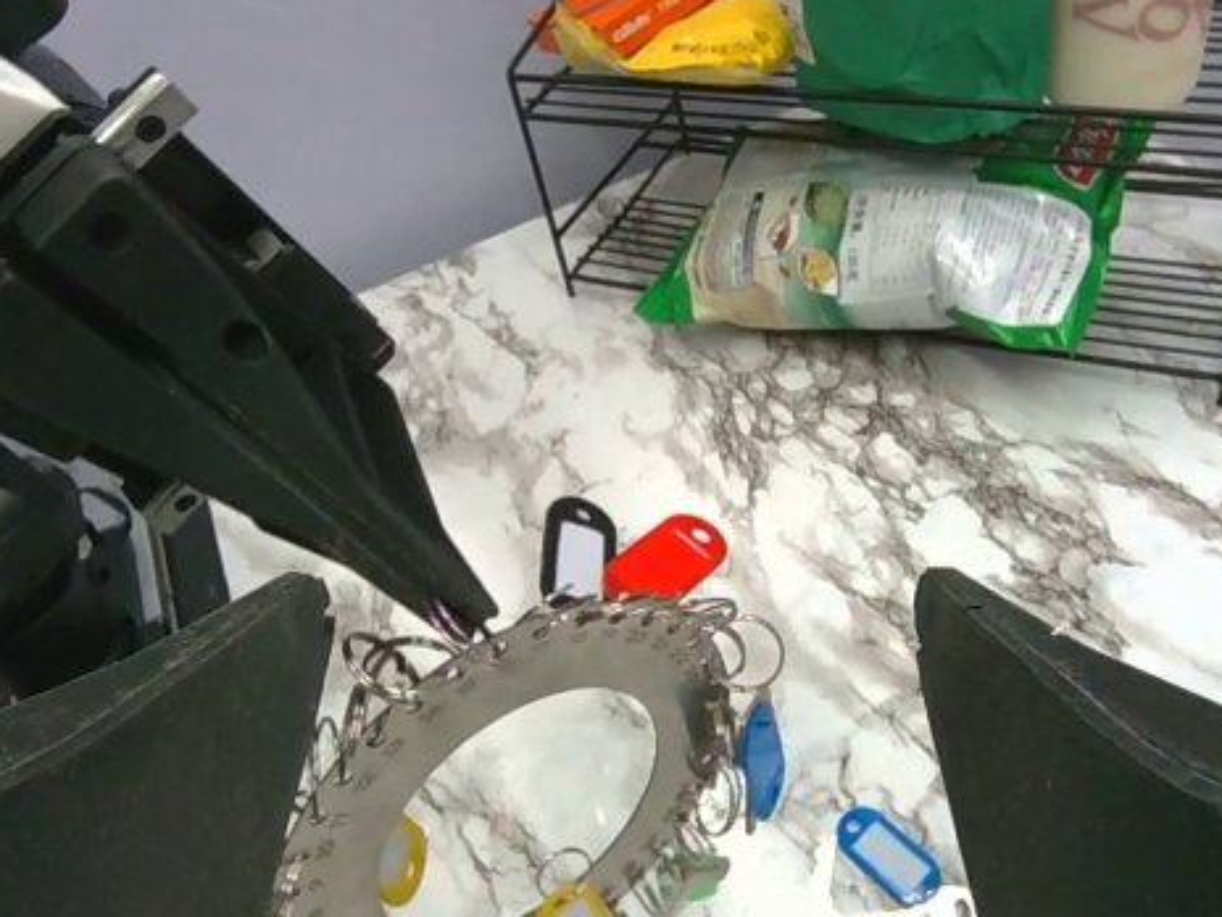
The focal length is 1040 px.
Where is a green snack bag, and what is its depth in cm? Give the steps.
Position in the image: (817, 235)
Endpoints: (708, 210), (1110, 238)
Size in pixels = √((1110 − 708)² + (238 − 210)²) = 403 px
Physical size ≈ 23.1 cm
Depth = focal length × physical size ÷ size in pixels = 1040 × 23.1 ÷ 403 = 59.6 cm
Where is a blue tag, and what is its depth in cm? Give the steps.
Position in the image: (894, 860)
Endpoints: (843, 815), (930, 892)
Size in pixels = √((930 − 843)² + (892 − 815)²) = 116 px
Physical size ≈ 4.5 cm
Depth = focal length × physical size ÷ size in pixels = 1040 × 4.5 ÷ 116 = 40.3 cm
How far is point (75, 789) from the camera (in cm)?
8.5
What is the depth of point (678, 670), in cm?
27.2
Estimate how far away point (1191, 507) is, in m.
0.52
